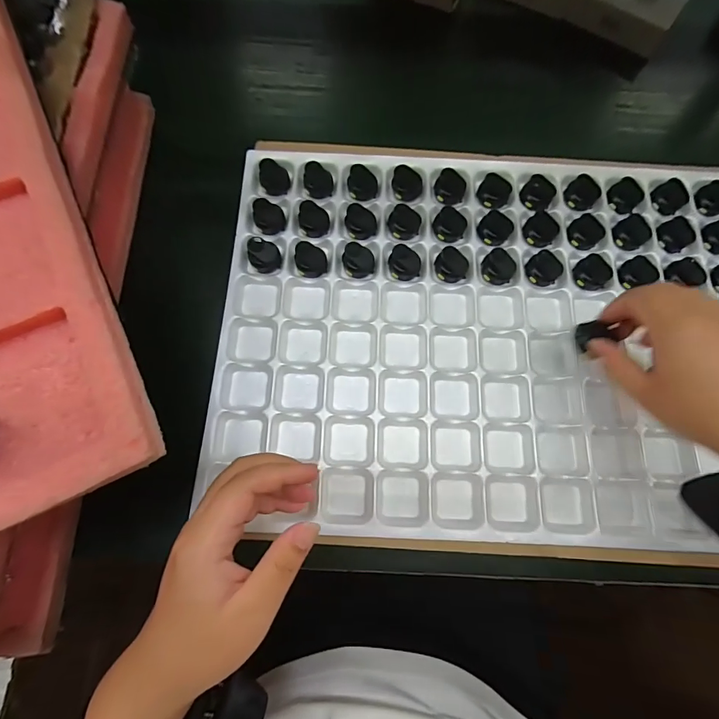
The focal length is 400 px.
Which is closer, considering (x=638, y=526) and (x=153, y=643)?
(x=153, y=643)

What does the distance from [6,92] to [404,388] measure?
34.9 centimetres

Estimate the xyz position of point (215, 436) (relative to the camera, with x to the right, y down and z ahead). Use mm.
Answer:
(-119, 64, 329)

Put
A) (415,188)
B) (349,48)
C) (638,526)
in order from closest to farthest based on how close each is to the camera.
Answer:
(638,526), (415,188), (349,48)

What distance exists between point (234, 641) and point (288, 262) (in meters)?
0.29

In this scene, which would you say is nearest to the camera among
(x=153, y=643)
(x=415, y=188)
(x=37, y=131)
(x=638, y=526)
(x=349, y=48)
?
(x=153, y=643)

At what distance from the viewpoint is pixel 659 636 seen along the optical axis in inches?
20.75

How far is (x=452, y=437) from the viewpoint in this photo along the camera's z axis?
0.34 metres

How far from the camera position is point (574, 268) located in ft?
1.26

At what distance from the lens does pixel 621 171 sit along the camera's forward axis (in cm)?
40.1

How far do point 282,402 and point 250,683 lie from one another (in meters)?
0.20

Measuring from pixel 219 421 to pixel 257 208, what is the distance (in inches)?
7.83

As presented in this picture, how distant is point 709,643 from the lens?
48.5 cm

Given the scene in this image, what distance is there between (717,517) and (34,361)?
0.43 meters

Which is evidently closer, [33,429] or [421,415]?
[33,429]

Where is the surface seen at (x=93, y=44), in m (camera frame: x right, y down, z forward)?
(-0.215, -0.254, 0.322)

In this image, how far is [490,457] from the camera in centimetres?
33.8

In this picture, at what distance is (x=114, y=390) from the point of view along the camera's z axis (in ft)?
0.70

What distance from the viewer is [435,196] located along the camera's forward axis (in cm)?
39.8

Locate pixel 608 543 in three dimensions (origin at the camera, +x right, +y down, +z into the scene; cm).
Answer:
(19.4, 14.4, 31.0)

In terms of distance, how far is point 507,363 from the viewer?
0.36 meters

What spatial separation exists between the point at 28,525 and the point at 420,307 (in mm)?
343

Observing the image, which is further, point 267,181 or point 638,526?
point 267,181
